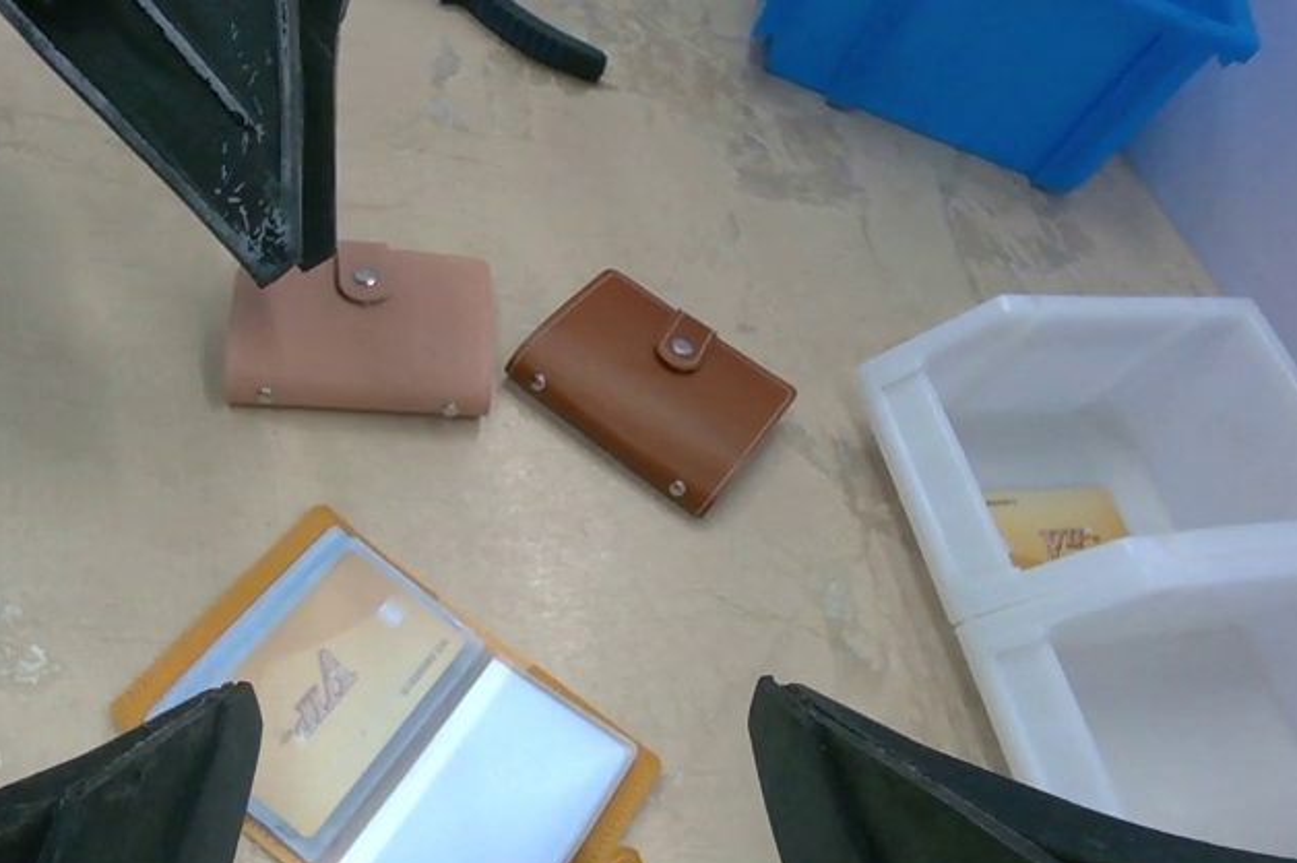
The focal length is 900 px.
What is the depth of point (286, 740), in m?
0.291
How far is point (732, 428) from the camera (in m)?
0.378
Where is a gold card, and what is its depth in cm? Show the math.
Location: (358, 651)
Edges: (265, 640), (390, 739)
Apparent span = √((390 - 265)² + (739 - 640)²) = 159 px
Physical span ≈ 5.4 cm
Distance = focal length · physical span / apparent span = 900 · 5.4 / 159 = 30.6 cm
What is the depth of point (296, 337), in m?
0.353
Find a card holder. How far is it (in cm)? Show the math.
Location: (626, 366)
Edges: (555, 314), (750, 457)
Apparent span = √((750 - 555)² + (457 - 314)²) = 242 px
Physical span ≈ 10.3 cm
Distance = focal length · physical span / apparent span = 900 · 10.3 / 242 = 38.3 cm
